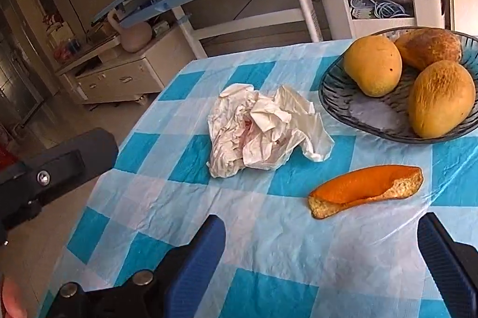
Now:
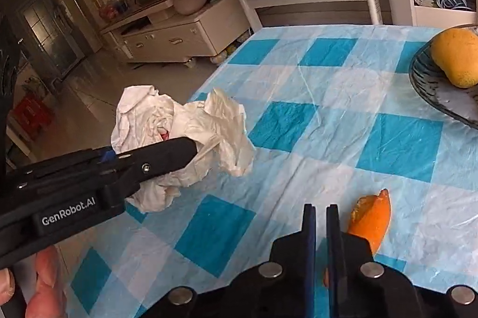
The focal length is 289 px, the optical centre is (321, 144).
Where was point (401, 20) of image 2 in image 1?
[340, 35]
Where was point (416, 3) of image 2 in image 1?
[354, 16]
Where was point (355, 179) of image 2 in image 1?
[266, 205]
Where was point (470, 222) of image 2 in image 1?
[387, 238]
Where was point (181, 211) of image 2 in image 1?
[118, 250]
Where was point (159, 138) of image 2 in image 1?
moved
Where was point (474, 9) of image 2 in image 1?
[412, 14]
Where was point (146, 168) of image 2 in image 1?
moved
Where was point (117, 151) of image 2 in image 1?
moved
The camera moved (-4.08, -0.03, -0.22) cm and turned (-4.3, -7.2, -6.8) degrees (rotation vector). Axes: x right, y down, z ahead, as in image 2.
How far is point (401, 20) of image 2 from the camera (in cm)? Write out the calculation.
In image 1: (340, 35)
Lens distortion: too large to triangulate
Depth by eye ≈ 83.0 cm
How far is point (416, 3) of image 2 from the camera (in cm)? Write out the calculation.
In image 1: (354, 16)
Lens distortion: too large to triangulate
Depth by eye ≈ 77.8 cm
